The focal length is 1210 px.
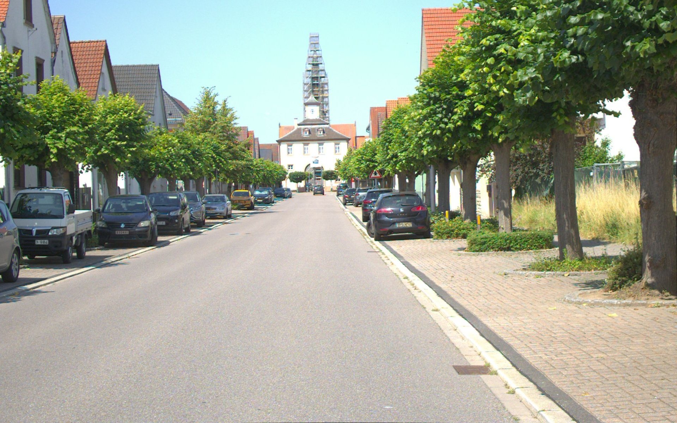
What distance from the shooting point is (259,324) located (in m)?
13.9

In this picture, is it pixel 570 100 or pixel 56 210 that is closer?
pixel 570 100

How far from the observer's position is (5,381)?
10044mm

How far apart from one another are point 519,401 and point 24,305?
10520 millimetres

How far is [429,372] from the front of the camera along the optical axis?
10.3 metres

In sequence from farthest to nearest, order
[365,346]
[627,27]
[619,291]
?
[619,291]
[627,27]
[365,346]

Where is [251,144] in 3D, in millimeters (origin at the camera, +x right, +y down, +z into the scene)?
(-5597, -4140, 79951)

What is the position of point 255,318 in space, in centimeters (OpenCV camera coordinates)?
(-97, 132, 1440)

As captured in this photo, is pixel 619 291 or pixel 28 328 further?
pixel 619 291

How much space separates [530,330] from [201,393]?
4716mm

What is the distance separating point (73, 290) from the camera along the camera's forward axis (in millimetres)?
20310

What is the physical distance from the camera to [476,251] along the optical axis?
87.6 ft

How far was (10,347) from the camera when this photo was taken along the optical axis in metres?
12.5

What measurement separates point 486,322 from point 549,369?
3.54 meters

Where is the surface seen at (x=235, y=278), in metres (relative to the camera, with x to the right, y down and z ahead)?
(-1.75, 1.22, 20.79)

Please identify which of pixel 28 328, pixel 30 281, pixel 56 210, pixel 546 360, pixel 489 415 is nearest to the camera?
pixel 489 415

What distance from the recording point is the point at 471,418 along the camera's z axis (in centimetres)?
821

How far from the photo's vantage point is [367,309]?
1546 centimetres

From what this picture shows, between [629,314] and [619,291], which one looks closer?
[629,314]

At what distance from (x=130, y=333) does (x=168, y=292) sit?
223 inches

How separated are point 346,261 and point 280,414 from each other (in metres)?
17.8

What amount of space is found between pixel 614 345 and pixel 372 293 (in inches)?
276

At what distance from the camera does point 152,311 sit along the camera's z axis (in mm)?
15623
